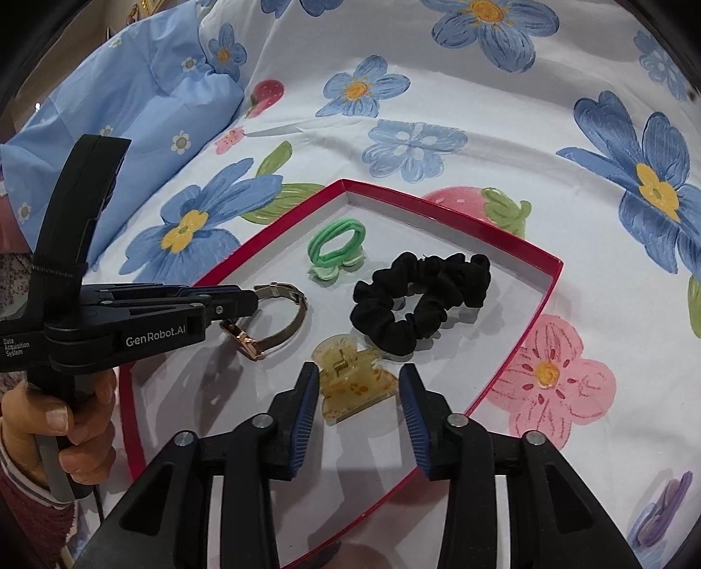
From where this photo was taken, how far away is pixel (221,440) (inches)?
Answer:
About 2.7 inches.
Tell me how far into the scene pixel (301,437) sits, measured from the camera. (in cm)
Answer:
Maybe 7.8 centimeters.
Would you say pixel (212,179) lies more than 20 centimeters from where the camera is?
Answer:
Yes.
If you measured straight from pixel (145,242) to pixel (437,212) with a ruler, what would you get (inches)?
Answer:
Approximately 16.1 inches.
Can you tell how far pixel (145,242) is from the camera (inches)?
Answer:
Depth: 12.5 inches.
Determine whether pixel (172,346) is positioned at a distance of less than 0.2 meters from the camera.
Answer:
Yes.
